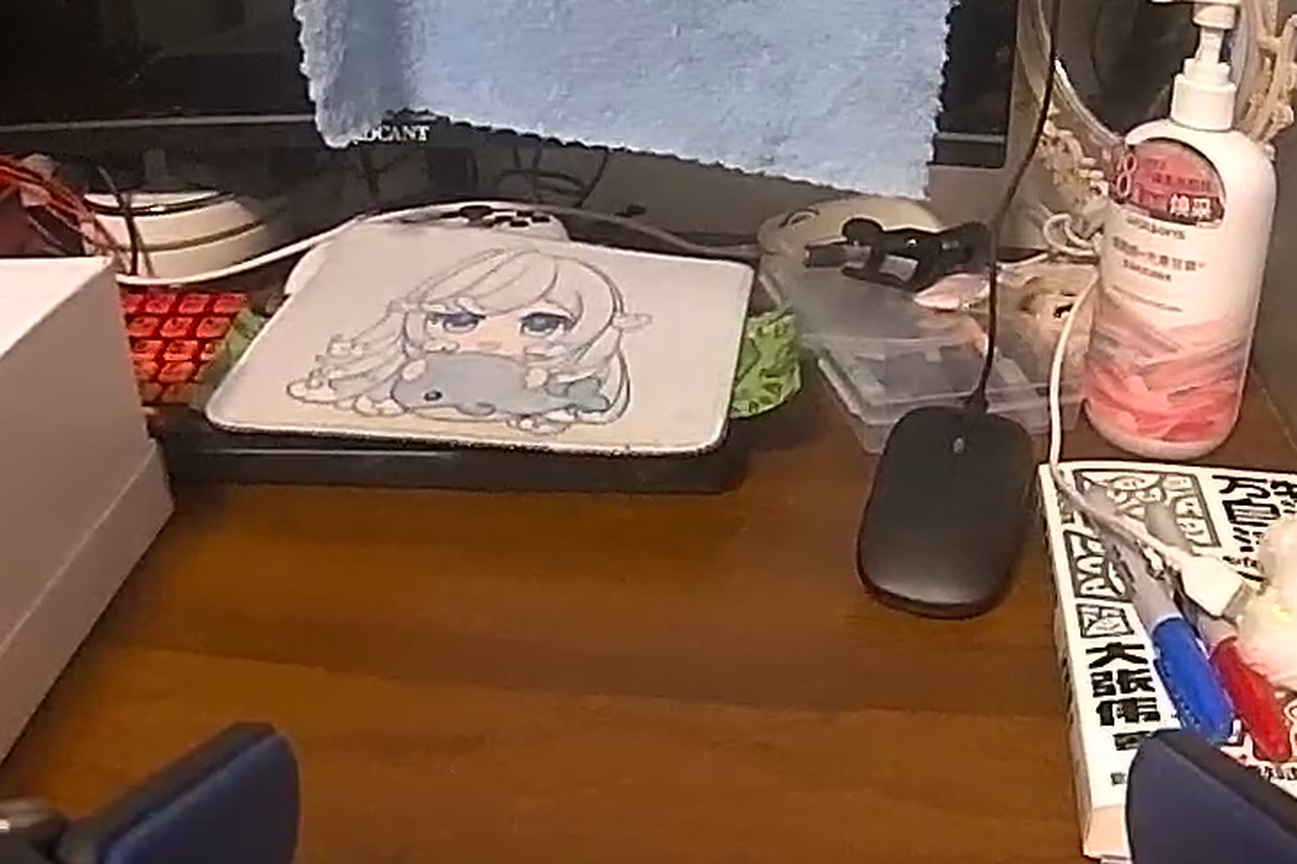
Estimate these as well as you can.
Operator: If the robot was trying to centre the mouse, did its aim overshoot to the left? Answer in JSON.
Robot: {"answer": "yes"}
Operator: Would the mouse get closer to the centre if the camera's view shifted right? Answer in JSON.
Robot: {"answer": "yes"}
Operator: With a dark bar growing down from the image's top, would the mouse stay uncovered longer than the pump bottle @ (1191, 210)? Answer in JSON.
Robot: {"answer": "yes"}
